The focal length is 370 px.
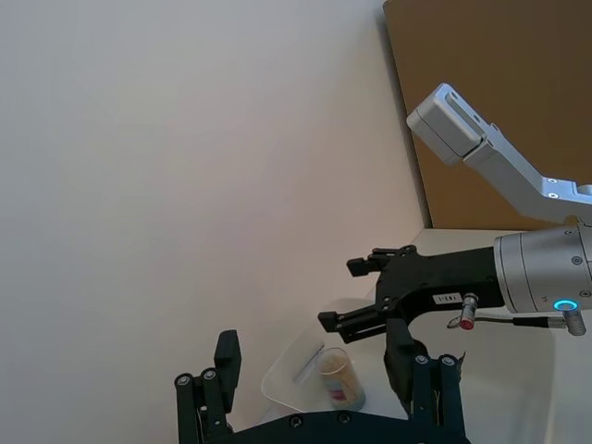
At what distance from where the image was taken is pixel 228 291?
0.514 meters

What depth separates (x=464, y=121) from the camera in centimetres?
22.0

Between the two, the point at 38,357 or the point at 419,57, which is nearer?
the point at 38,357

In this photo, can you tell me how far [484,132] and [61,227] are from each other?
38.8 cm

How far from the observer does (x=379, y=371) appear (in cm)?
54.7

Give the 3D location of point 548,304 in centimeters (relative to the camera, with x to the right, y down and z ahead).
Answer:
(17.3, 6.0, 24.8)

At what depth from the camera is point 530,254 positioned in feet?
0.814

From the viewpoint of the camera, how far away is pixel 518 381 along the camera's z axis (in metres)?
0.450

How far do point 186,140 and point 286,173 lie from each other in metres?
0.179

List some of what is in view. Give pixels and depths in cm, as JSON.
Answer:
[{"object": "brown board", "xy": [500, 102], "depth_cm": 68.9}]

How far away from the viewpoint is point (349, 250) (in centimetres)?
70.8

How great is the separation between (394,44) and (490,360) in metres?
0.625

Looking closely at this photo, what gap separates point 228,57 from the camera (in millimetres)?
498

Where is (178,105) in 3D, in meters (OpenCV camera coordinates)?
(-0.149, -0.138, 0.453)

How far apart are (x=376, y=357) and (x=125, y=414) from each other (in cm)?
35.3

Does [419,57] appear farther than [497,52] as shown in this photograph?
Yes

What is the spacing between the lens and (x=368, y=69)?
0.743 meters

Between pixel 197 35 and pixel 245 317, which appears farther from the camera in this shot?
pixel 245 317
